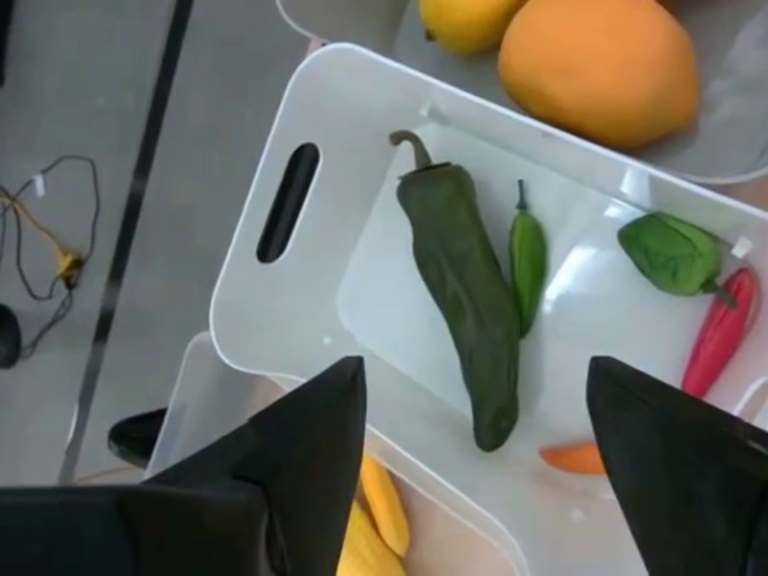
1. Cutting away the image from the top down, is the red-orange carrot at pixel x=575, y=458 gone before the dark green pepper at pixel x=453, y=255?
no
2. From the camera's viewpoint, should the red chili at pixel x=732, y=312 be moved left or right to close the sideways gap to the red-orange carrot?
left
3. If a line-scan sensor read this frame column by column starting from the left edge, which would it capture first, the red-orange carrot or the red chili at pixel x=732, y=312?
the red-orange carrot
